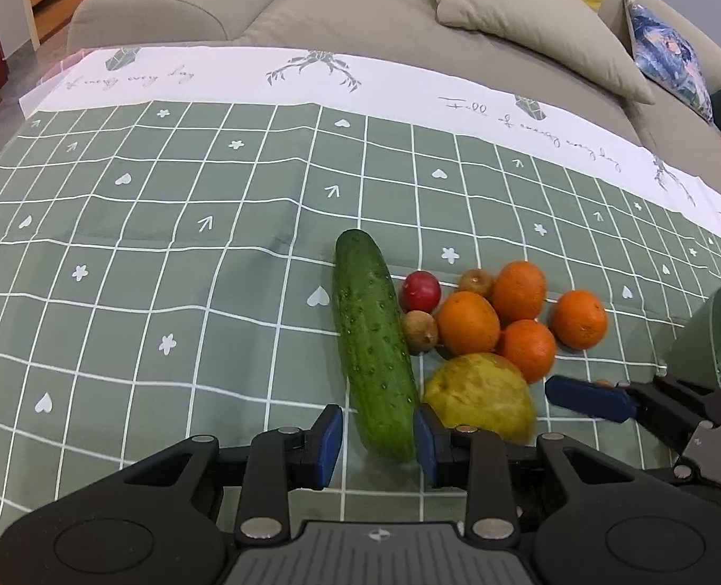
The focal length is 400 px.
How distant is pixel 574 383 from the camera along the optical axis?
0.602 ft

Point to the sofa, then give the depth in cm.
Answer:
(355, 14), 53.0 cm

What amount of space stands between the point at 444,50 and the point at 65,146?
0.52m

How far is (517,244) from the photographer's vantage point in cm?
31.6

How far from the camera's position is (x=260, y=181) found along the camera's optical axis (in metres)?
0.30

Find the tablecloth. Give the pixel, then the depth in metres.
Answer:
[164, 262], 0.254 metres

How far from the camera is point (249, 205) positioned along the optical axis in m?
0.29

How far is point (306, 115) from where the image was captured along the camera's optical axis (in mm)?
360

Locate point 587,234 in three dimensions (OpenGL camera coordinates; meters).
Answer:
(0.227, 0.062, -0.347)

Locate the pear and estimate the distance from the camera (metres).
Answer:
(479, 398), 0.185 metres

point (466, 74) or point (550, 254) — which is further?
point (466, 74)

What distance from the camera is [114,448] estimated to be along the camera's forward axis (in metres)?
0.19

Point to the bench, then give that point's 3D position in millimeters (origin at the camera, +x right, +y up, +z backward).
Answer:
(138, 283), at (-154, 8, -243)

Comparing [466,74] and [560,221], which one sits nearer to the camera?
[560,221]

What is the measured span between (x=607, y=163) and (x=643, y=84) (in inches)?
12.84

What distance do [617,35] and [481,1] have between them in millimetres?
710

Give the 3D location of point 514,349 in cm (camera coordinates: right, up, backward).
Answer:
(9.7, -3.5, -23.3)

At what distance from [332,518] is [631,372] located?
26.8cm

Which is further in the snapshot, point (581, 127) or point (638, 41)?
point (638, 41)

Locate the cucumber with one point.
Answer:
(371, 336)

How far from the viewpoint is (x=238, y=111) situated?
0.35 m

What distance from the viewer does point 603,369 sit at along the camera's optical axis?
27.1cm

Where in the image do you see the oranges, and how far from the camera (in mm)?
[513,317], 254 mm
